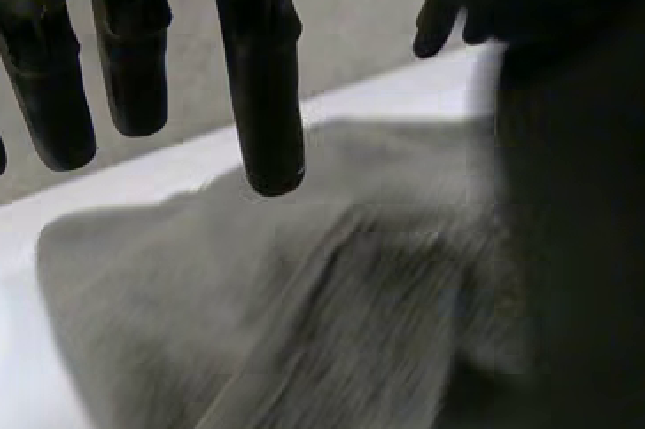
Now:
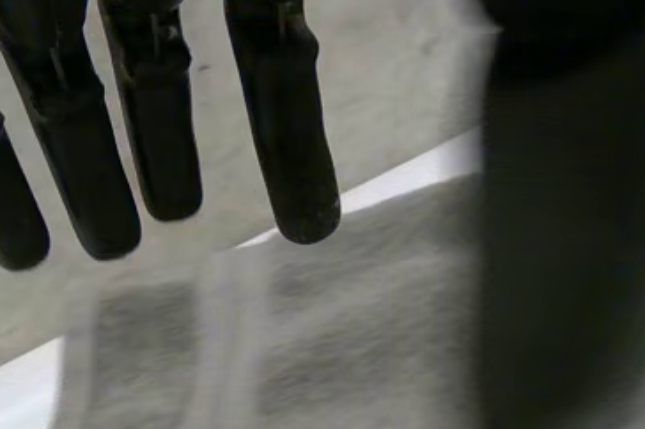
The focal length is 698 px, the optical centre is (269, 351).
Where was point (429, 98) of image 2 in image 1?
[410, 16]
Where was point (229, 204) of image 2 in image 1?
[194, 98]
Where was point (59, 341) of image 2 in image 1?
[18, 204]
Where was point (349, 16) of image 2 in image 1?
out of view
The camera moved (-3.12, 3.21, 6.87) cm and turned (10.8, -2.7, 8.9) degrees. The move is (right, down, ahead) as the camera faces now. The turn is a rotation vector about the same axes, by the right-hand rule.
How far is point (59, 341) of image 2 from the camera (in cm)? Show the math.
In image 1: (18, 204)
Lens distortion: small
With the camera's turn undone = (18, 204) rotated by (-10.8, 2.7, -8.9) degrees = (49, 375)
Shift in y = 375 - 341 = 34 px
Pixels from centre = 375 - 351 = 24 px
Depth = (focal length * move down - pixels from centre * move ahead) / shift = (698 * 3.21 - 24 * 6.87) / 34 = (2240.58 - 164.88) / 34 = 2075.7 / 34 = 61.0 cm
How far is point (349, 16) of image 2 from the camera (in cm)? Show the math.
In image 1: out of view, so can't triangulate
Depth by eye ≈ 73.5 cm
